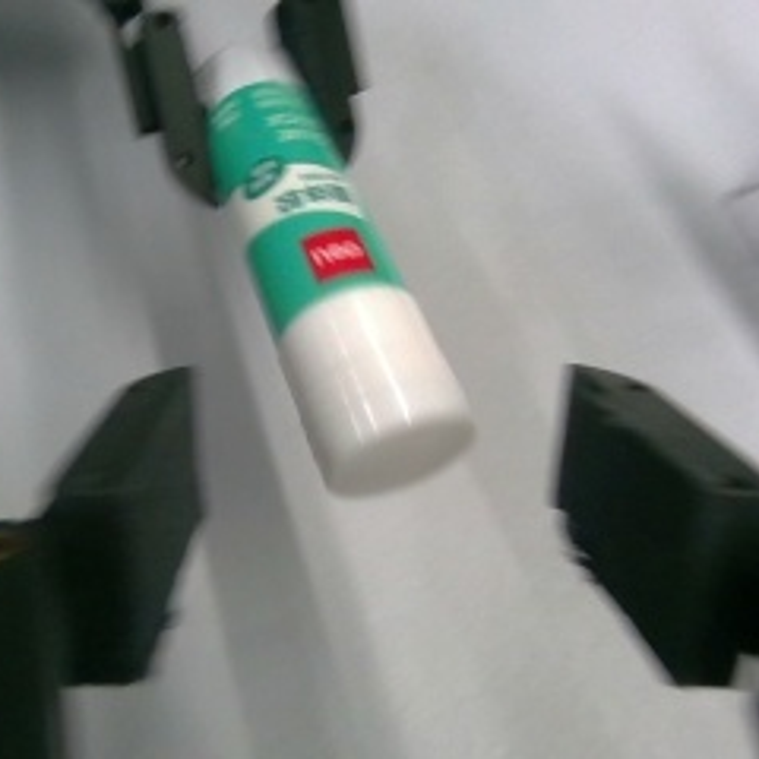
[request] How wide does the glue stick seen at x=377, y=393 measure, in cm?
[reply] 2.4 cm
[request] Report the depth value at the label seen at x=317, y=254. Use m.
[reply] 0.119 m
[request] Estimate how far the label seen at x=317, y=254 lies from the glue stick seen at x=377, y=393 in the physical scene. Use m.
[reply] 0.028 m
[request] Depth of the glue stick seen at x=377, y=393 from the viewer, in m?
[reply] 0.107 m
